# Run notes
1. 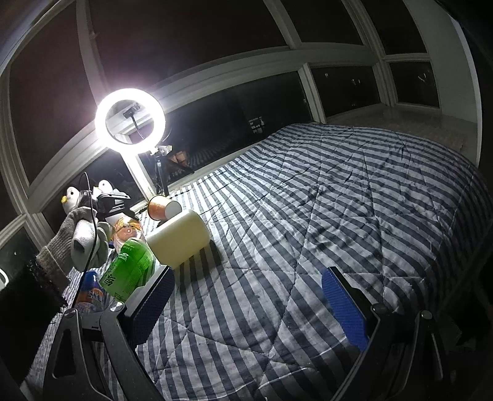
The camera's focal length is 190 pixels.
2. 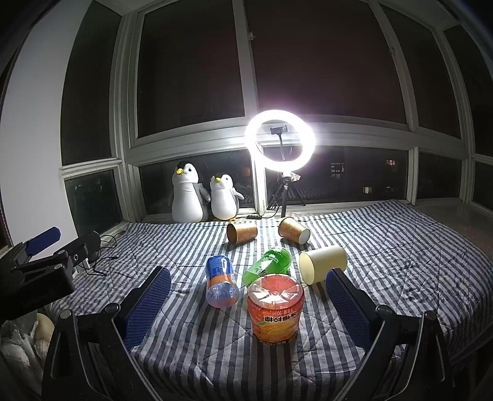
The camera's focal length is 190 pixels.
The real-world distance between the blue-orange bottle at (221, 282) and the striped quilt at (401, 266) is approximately 18.1 inches.
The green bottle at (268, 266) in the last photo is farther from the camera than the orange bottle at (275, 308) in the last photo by 6.5 inches.
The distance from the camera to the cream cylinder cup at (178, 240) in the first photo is 11.4 inches.
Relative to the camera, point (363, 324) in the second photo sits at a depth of 2.4 inches.
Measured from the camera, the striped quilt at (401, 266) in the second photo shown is 14.6 inches away.
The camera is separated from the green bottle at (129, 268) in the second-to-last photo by 11.3 inches.
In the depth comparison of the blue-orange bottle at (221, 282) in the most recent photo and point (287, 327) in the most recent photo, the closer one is point (287, 327) in the most recent photo.
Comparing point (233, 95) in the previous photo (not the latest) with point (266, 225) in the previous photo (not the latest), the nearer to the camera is point (266, 225) in the previous photo (not the latest).
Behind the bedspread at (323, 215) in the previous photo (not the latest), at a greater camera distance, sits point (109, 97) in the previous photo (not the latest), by 4.3 inches.
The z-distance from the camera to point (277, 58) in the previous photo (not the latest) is 25.4 inches.
